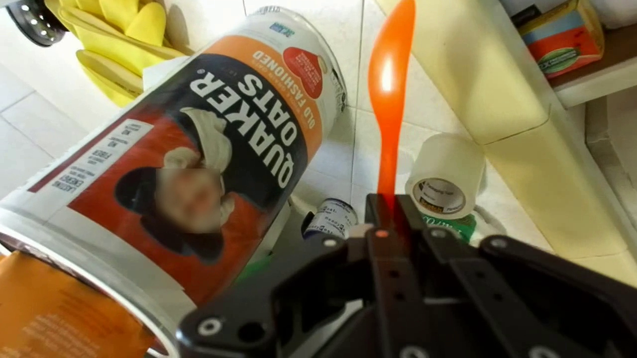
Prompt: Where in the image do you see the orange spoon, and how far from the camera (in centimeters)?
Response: (390, 79), 14 cm

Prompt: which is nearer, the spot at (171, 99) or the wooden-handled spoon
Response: No wooden-handled spoon in view, so I can't say.

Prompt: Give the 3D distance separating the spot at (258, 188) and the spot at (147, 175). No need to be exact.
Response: 7 cm

